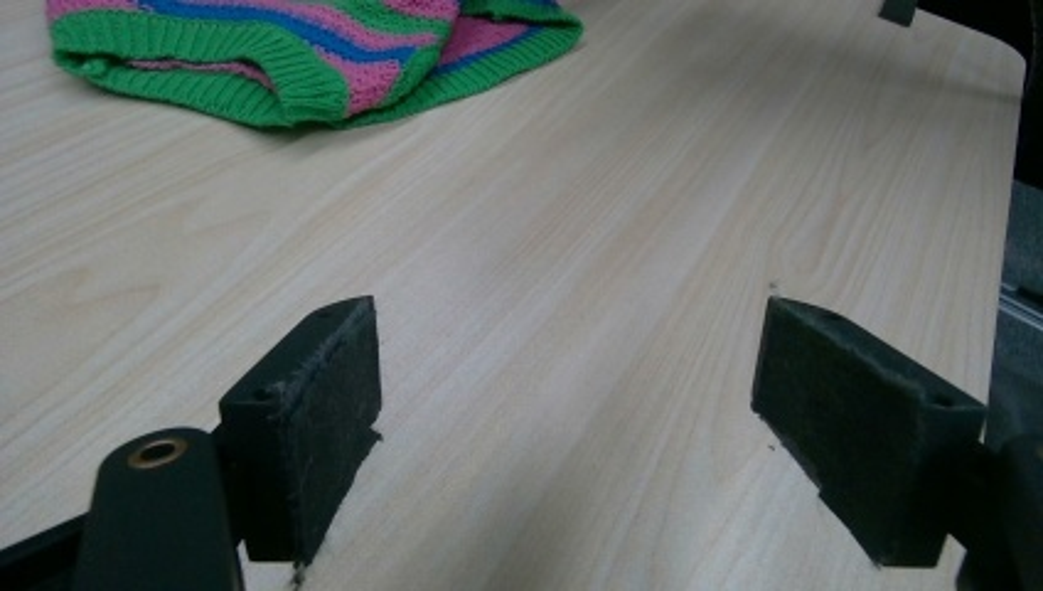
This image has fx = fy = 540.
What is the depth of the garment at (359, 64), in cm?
22.2
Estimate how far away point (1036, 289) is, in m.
1.215
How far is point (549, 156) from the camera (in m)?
0.223
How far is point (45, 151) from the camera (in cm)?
18.9
